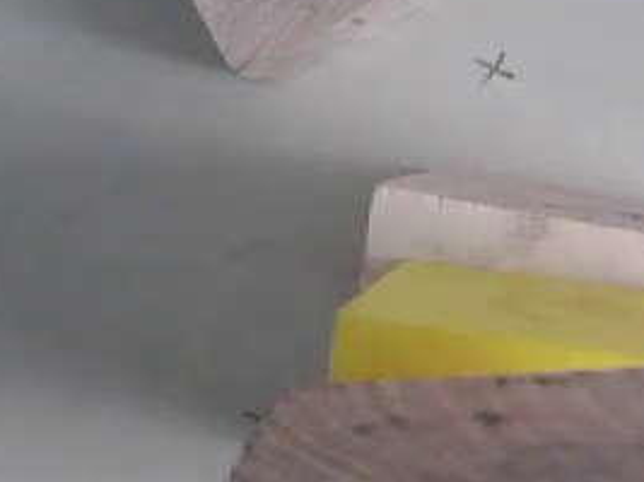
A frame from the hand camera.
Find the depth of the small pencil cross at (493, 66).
I'd estimate 0.287 m.

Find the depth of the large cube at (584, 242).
I'd estimate 0.208 m.

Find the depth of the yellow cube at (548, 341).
I'd estimate 0.154 m.

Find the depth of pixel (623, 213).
I'd estimate 0.243 m.

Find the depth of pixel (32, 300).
I'd estimate 0.319 m.

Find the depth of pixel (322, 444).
I'd estimate 0.115 m.

